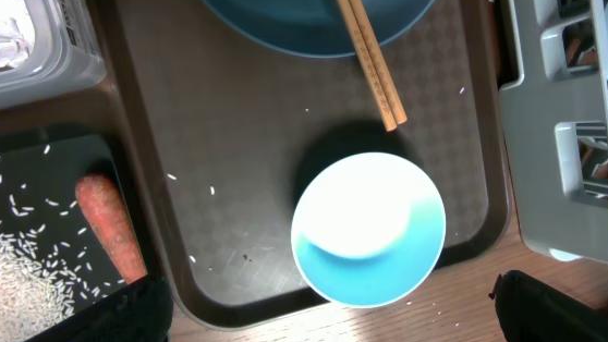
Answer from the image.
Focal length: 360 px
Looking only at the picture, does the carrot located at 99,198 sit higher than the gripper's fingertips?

yes

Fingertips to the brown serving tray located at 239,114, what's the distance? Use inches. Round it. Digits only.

8

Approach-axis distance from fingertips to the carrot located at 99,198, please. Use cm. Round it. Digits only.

14

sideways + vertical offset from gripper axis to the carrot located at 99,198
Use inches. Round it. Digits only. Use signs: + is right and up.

-6, -2

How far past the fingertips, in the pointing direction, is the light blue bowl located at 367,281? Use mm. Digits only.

151

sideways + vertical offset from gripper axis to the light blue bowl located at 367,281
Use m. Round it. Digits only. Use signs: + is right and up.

0.03, -0.14

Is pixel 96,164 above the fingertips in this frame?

yes

